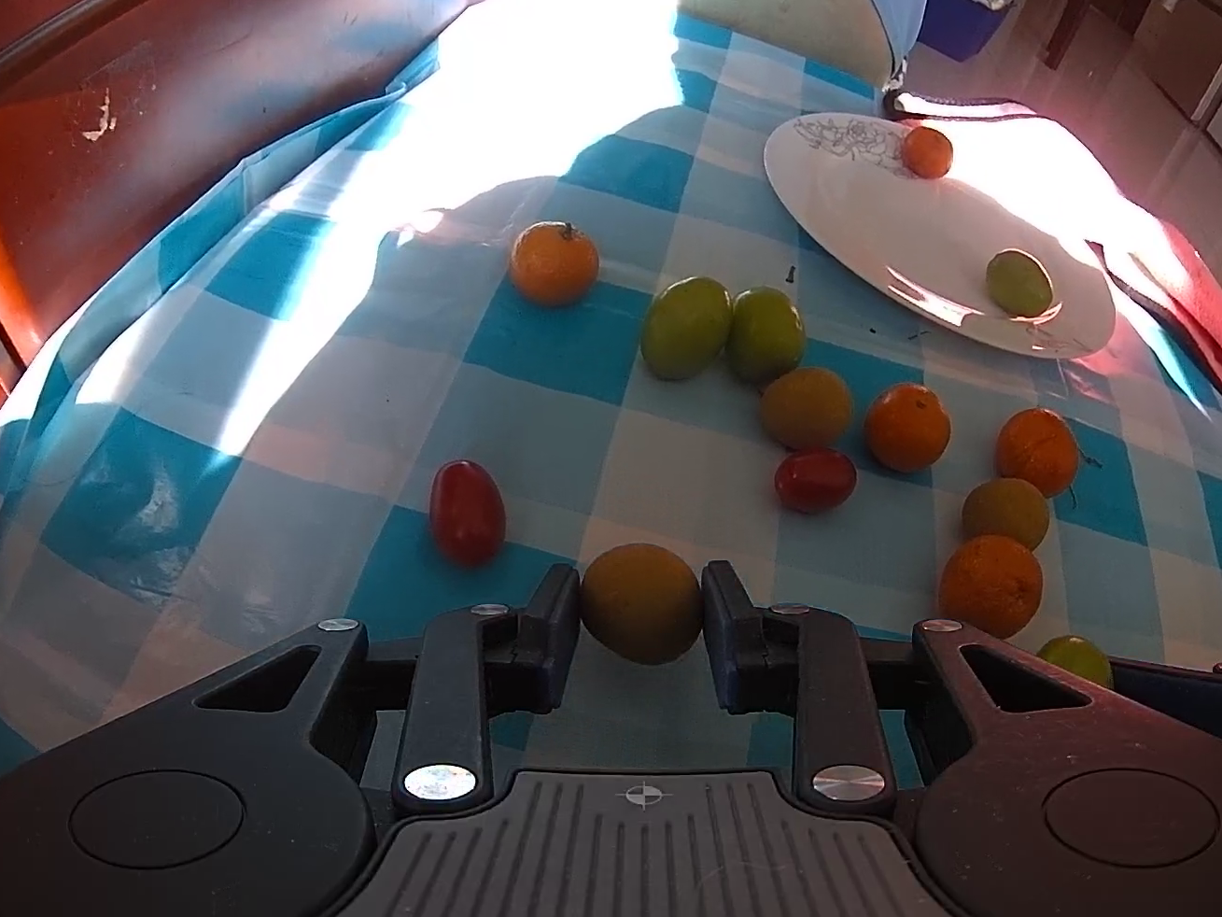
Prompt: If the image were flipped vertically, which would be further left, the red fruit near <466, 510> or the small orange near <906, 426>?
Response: The red fruit.

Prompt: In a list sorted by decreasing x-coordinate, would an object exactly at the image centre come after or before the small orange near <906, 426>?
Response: After.

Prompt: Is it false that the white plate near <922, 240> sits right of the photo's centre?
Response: No.

